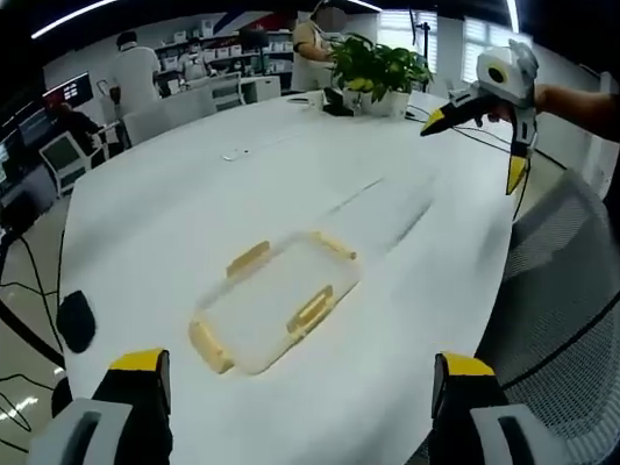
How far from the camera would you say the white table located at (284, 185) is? 0.438 m
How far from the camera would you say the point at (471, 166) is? 0.521 m
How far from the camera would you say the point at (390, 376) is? 0.186 m
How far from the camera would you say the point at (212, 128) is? 0.795 m
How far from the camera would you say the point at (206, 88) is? 0.987 m
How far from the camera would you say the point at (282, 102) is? 1.060 m
